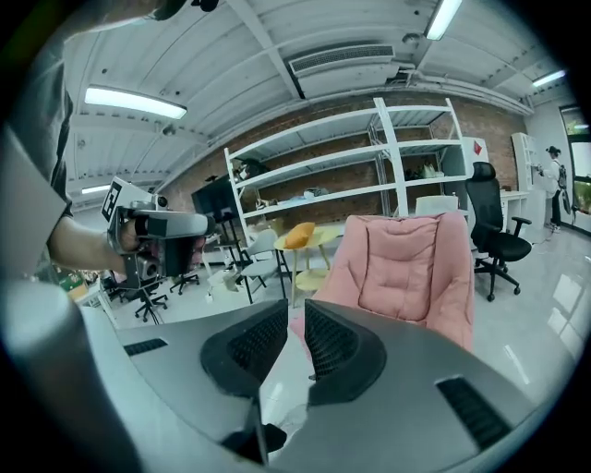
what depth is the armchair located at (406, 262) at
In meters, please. 0.61 m from the camera.
